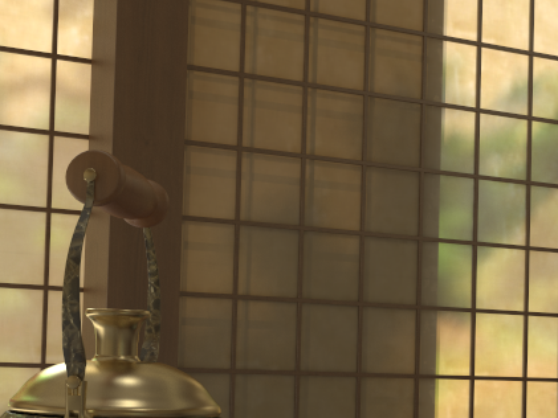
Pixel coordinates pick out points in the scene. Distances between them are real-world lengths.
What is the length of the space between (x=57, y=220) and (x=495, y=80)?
71.9 inches

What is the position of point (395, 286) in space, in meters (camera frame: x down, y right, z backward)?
(0.28, 0.41, -4.30)

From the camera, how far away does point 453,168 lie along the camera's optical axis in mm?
4484

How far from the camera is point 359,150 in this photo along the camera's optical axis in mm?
4263

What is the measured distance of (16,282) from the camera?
11.9 feet

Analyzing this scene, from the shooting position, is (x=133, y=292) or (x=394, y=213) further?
(x=394, y=213)

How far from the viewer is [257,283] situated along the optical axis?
13.1ft

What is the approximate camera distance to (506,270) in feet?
15.0

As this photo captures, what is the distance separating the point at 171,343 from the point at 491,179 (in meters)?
1.52

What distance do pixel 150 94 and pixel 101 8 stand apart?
0.34m

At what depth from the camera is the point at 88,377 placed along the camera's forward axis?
0.64 meters

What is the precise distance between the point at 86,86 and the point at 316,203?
0.90m

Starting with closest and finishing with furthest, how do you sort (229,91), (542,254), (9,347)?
(9,347), (229,91), (542,254)

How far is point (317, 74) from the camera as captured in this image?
13.8 feet

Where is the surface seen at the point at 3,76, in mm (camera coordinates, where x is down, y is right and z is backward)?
(-424, -870, -3684)

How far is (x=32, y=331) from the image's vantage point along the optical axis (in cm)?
365

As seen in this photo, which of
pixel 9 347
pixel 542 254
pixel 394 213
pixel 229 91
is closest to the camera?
pixel 9 347

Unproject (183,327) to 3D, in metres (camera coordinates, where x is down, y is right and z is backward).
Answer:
(0.39, -0.31, -3.82)

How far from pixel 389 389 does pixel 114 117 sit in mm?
1422

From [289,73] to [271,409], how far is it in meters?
1.16

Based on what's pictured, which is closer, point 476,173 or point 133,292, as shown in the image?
point 133,292

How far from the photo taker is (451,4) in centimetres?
454

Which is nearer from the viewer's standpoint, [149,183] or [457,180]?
[149,183]
